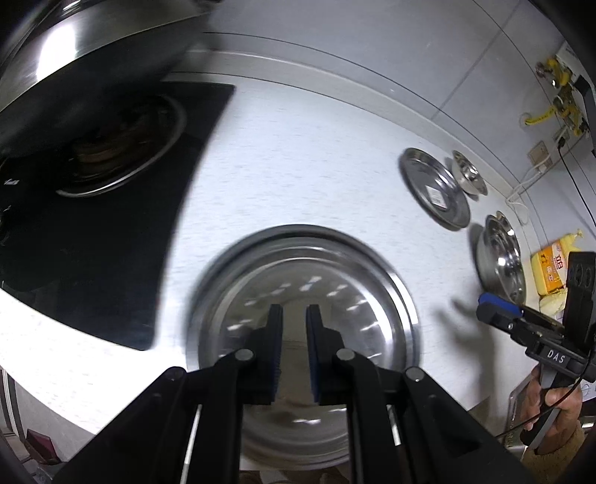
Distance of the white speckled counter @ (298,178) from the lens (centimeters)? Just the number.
24.0
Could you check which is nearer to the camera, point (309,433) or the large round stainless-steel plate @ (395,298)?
point (309,433)
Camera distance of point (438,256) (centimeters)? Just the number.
25.8
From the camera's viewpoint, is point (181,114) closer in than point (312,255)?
nope
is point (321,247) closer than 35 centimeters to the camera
yep
